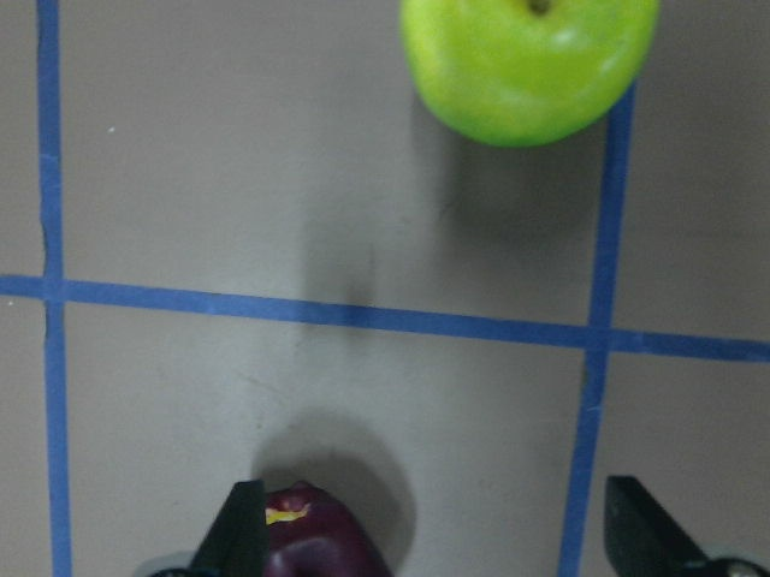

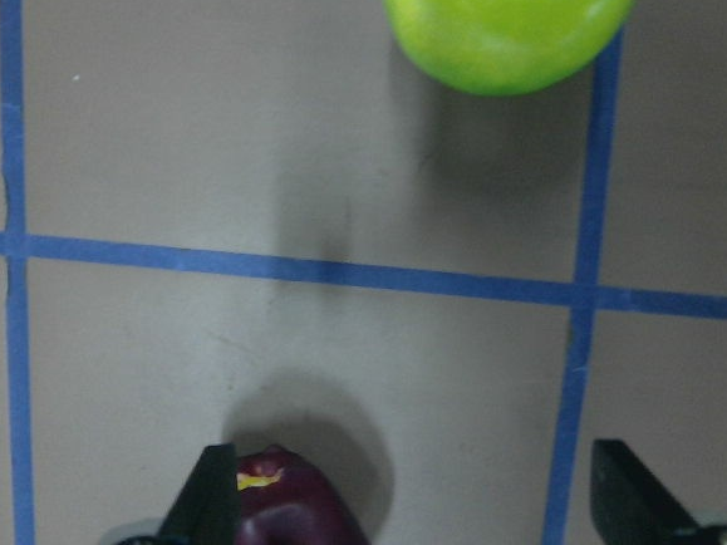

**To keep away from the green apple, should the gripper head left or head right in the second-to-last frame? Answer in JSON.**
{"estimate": "left"}

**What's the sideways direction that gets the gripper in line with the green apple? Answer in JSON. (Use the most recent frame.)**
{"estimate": "right"}

